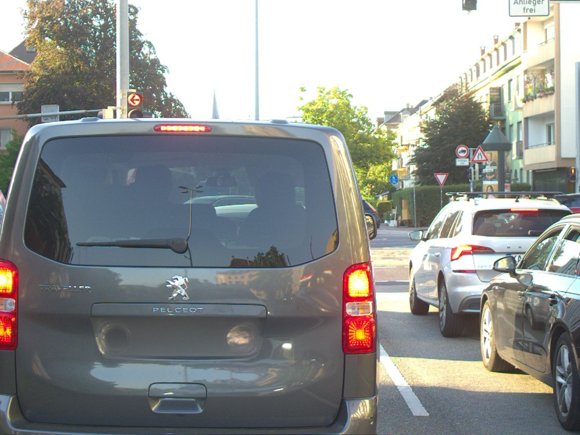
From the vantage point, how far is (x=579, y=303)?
27.4 feet

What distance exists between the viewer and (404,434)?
322 inches

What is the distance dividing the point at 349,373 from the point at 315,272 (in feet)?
1.56

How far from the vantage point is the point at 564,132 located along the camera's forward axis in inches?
2855

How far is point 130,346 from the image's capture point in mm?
5559

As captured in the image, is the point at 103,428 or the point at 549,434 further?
the point at 549,434

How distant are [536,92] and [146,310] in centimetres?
6946

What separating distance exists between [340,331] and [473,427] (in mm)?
3117

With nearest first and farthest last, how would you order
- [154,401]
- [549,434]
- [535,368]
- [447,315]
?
[154,401]
[549,434]
[535,368]
[447,315]

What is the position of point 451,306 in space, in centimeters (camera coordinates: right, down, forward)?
(182, 100, 1406)

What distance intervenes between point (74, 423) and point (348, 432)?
1.21 meters

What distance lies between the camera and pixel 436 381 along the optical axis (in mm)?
10636

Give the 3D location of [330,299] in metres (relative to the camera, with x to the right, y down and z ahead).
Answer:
(0.18, 0.36, 5.53)

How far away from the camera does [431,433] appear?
8178 mm

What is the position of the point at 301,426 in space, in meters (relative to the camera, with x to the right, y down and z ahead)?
(0.05, 0.92, 5.49)

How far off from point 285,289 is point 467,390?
4863 millimetres

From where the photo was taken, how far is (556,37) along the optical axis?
73247 mm

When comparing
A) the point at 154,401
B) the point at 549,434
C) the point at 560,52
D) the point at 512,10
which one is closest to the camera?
the point at 154,401

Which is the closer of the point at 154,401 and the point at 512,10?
the point at 154,401

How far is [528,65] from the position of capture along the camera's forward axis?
79920 mm

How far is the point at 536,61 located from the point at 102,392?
70.1 metres

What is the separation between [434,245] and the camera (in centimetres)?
1583

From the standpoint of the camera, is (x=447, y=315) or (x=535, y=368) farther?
(x=447, y=315)
